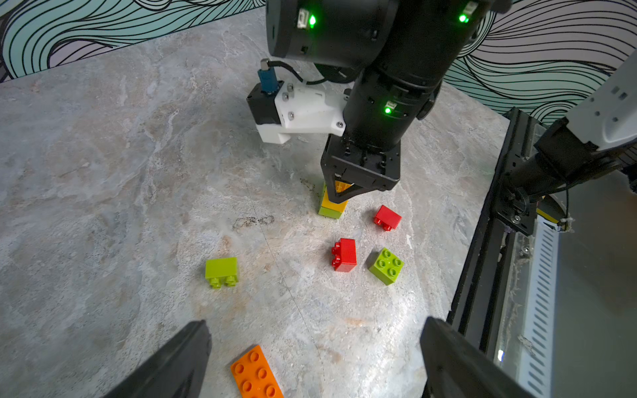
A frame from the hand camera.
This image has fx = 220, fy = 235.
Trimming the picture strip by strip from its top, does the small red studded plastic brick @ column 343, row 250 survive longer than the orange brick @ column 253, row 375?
no
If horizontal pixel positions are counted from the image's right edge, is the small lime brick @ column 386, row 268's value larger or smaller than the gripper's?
smaller
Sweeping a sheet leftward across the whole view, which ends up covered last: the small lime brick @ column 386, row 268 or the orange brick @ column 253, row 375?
the orange brick
